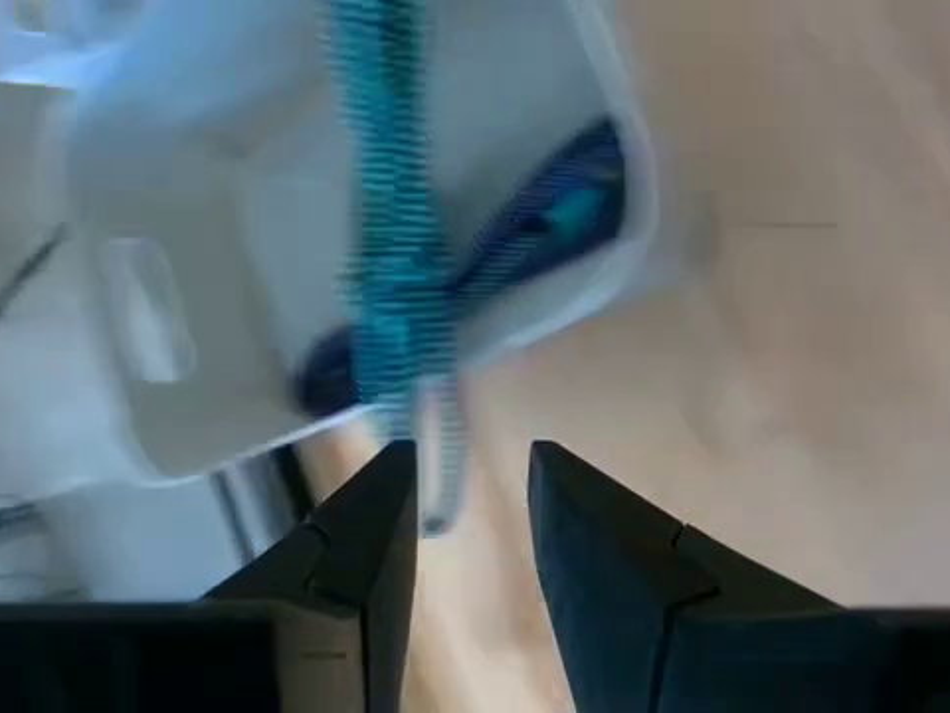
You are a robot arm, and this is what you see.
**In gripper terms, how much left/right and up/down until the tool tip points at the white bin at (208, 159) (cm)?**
Left by 10.4 centimeters / up by 4.4 centimeters

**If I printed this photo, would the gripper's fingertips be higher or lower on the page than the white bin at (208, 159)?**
Lower

